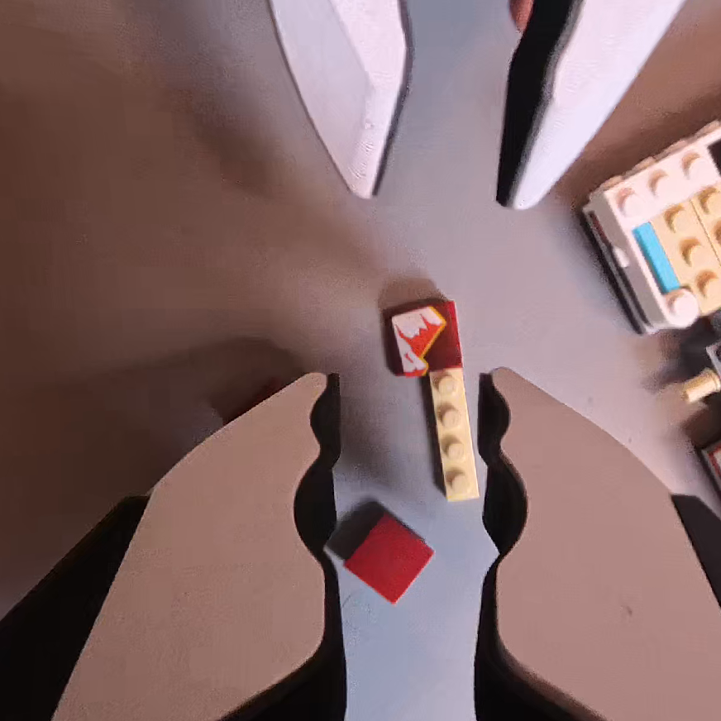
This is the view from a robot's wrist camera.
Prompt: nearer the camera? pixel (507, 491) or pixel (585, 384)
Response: pixel (507, 491)

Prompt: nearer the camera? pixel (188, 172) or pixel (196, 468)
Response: pixel (196, 468)

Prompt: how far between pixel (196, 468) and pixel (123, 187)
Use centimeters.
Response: ~9.2 centimeters

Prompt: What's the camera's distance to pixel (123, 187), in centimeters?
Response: ~16.7 centimeters

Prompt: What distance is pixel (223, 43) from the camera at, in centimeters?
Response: ~16.6 centimeters

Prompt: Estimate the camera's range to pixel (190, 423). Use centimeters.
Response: ~16.7 centimeters

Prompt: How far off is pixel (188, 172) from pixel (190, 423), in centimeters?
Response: ~6.0 centimeters

